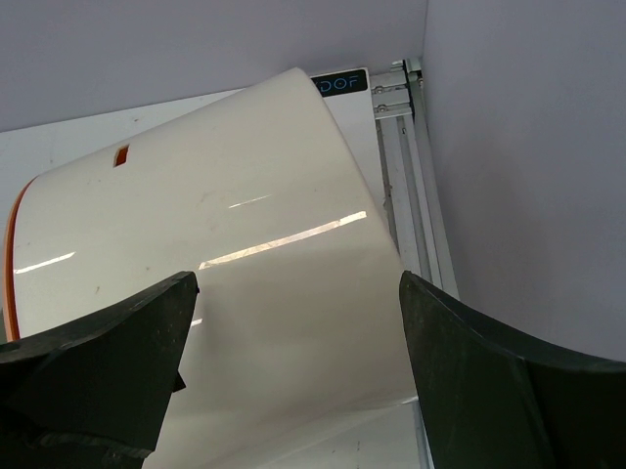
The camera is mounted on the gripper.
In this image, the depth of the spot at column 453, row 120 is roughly 36.4 cm.
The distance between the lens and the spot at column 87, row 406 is 8.0 cm.
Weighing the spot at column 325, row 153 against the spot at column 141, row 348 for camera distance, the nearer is the spot at column 141, row 348.
